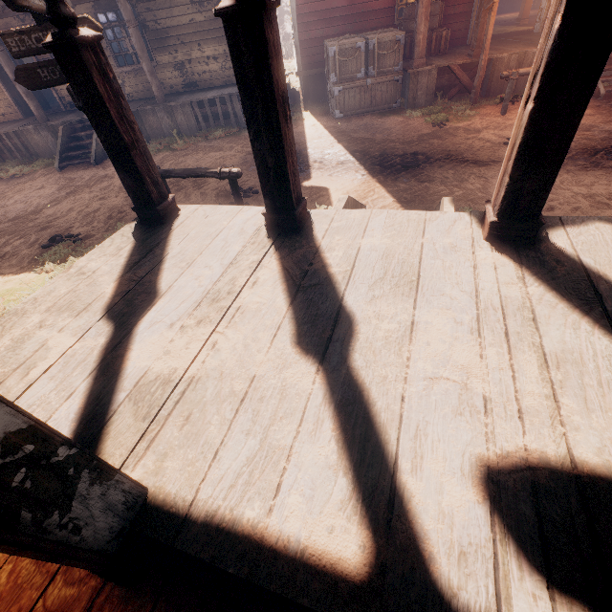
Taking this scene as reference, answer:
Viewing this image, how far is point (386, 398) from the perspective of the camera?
5.38ft

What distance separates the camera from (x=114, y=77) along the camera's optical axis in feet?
9.19

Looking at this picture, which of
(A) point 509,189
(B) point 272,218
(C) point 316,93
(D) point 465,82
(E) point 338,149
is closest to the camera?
(A) point 509,189

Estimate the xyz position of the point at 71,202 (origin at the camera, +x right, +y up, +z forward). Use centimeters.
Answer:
(-560, 248, 730)

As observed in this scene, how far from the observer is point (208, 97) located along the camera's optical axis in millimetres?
9547

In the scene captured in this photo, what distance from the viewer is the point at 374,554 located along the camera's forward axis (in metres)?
1.18

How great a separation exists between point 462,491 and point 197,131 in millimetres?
11960

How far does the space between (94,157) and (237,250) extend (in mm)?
9274

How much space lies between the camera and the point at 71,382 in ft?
6.59

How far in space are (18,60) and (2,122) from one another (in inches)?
94.6

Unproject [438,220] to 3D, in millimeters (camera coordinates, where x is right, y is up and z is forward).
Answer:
(1228, 794, 2838)

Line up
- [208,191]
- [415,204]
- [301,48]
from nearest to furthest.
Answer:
1. [415,204]
2. [208,191]
3. [301,48]

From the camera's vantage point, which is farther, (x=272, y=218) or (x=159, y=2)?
(x=159, y=2)

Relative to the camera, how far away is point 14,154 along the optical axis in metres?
10.6

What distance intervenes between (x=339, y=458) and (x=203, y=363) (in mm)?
1047

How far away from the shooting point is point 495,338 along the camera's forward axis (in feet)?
5.98

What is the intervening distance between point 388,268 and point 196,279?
1.63 meters

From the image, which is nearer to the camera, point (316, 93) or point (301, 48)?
point (301, 48)

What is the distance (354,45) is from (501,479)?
419 inches

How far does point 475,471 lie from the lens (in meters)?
1.34

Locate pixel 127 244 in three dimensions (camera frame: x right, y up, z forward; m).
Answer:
(-1.92, 0.66, 3.30)

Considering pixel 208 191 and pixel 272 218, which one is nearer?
pixel 272 218

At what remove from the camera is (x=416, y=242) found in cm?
263
